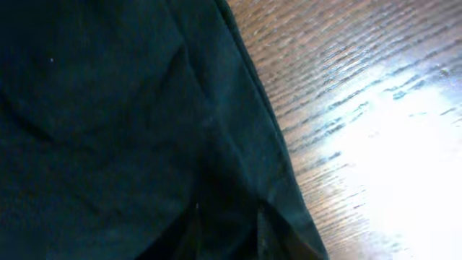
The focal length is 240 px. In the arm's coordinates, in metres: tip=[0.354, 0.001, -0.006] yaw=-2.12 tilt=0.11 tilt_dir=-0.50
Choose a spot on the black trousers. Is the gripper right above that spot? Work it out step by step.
Black trousers: at (145, 162)
Spot straight below the gripper: (228, 206)
Gap right in the picture ≈ -0.036 m
Gap up in the picture ≈ 0.018 m
Picture right, in the arm's axes = (cos(yaw), sin(yaw)) = (cos(-2.12), sin(-2.12)) = (-0.522, -0.853)
Picture up, in the arm's axes = (-sin(yaw), cos(yaw)) = (0.853, -0.522)
Move = gap right * picture right + gap up * picture up = -0.036 * (-0.522, -0.853) + 0.018 * (0.853, -0.522) = (0.034, 0.021) m
Goal = tip + move = (0.354, 0.001) + (0.034, 0.021) = (0.388, 0.022) m
Distance to move = sqrt(0.034^2 + 0.021^2) = 0.040 m
Lined up (within 0.02 m)? 0.040 >= 0.02, so no
